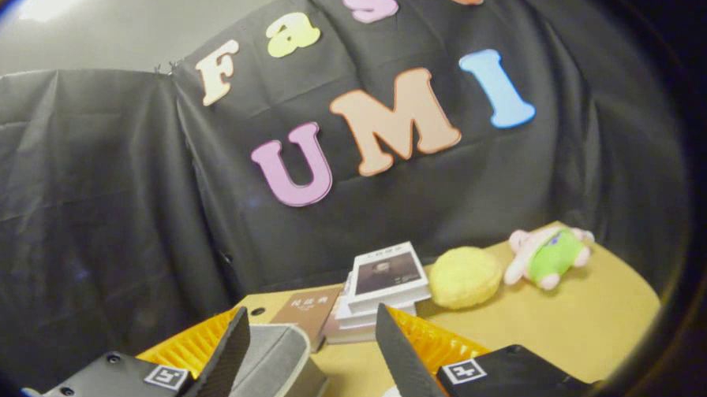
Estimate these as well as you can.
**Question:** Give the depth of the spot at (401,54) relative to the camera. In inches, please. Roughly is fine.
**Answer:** 31

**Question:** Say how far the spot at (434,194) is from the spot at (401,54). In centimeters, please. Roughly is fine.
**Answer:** 58

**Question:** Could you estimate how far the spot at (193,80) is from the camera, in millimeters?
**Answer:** 1056

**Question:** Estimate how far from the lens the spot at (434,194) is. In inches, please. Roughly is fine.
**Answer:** 34

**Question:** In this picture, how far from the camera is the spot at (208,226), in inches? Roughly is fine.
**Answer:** 41

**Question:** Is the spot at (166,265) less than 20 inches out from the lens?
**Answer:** no

